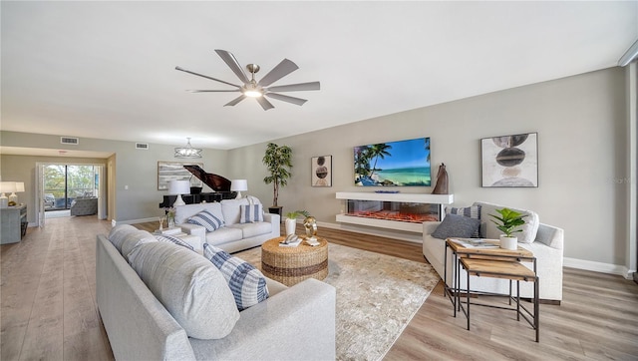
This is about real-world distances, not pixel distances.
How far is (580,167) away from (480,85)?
1665mm

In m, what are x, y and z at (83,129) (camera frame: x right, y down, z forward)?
(-5.50, -1.20, 5.41)

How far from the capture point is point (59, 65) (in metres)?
2.60

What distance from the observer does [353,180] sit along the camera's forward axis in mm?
5391

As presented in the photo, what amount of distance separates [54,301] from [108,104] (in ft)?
9.87

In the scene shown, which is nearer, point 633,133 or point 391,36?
point 391,36

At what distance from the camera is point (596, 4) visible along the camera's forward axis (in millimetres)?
1884

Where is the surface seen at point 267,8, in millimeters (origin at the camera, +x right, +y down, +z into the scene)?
(-407, -1364, 1838)

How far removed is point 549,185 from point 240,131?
6.17m

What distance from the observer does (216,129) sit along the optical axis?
5.81 metres

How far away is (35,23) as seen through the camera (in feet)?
6.37

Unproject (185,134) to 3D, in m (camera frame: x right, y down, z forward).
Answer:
(-3.61, -1.26, 6.29)

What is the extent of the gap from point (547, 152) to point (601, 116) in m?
0.64

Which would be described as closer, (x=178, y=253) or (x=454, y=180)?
(x=178, y=253)

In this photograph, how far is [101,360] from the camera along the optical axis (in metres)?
1.62

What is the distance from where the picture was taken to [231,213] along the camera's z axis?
14.0ft

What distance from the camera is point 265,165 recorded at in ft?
24.6

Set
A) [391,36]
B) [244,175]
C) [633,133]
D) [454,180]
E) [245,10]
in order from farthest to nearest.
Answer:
[244,175] > [454,180] > [633,133] > [391,36] > [245,10]

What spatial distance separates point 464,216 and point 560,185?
1.49 m

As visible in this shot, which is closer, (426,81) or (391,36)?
(391,36)

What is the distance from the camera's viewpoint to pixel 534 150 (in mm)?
3326

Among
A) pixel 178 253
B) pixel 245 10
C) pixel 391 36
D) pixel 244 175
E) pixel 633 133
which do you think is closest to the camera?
pixel 178 253

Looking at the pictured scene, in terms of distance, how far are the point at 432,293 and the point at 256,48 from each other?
315 cm
